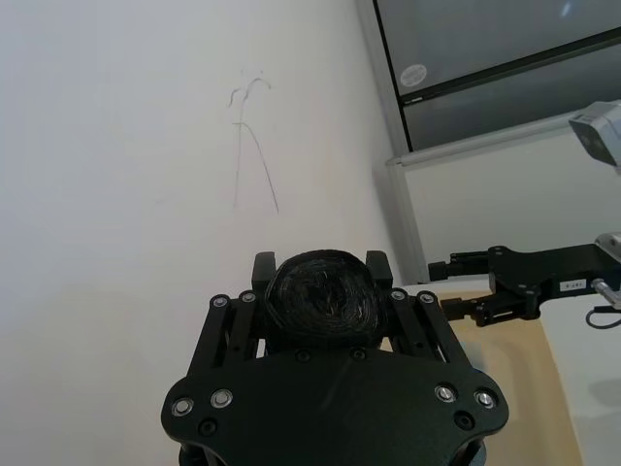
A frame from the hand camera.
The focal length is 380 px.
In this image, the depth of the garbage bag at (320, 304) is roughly 6 in.
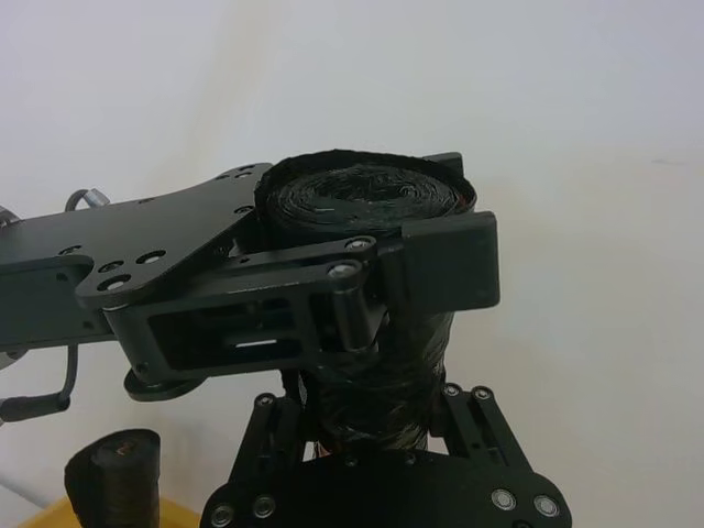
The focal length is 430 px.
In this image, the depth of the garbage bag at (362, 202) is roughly 4 in.
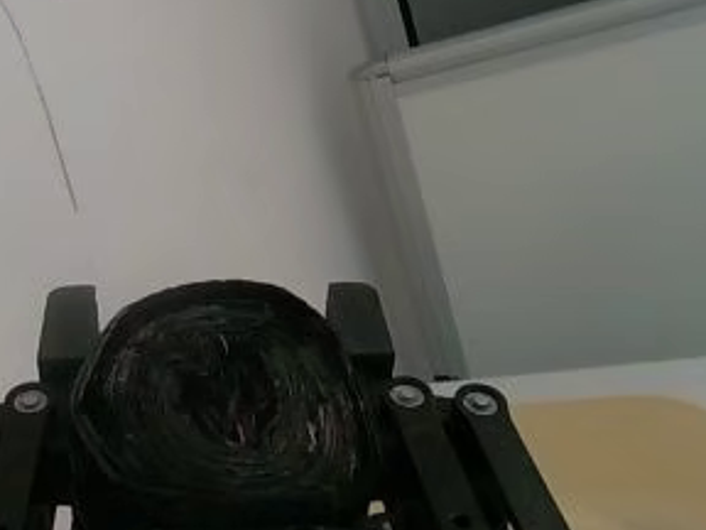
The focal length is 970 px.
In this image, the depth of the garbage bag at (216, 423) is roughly 6 in.
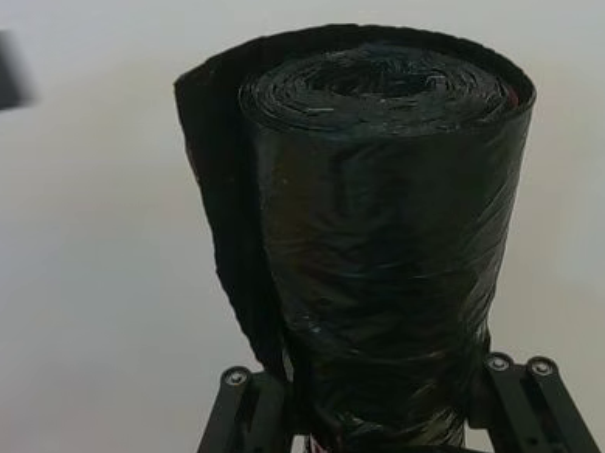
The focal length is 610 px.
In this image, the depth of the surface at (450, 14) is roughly 9 in.
